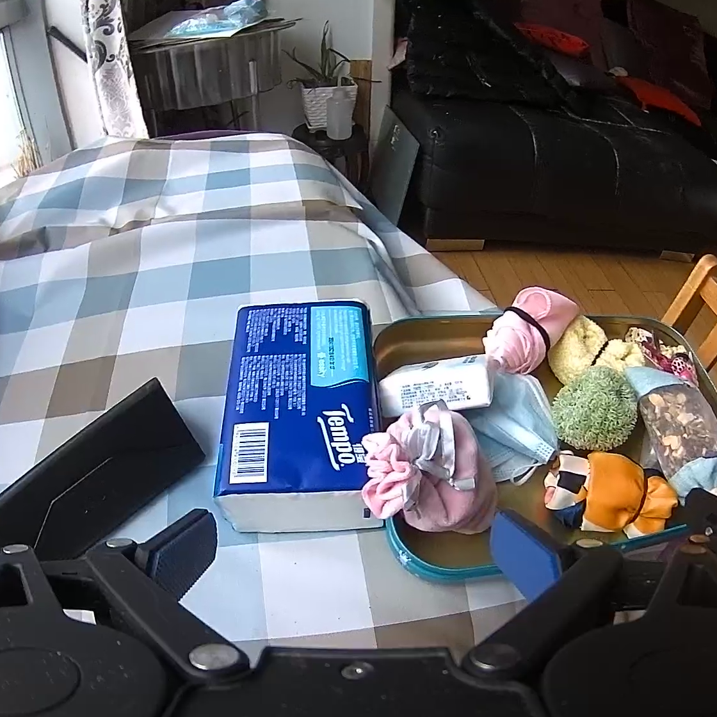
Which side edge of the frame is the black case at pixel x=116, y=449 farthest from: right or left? Right
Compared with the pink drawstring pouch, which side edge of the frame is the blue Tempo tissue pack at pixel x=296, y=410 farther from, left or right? Right
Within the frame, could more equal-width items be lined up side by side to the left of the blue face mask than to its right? Yes
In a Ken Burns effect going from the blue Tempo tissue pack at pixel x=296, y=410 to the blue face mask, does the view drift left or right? Right
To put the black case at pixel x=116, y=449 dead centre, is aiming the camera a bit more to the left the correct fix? Yes
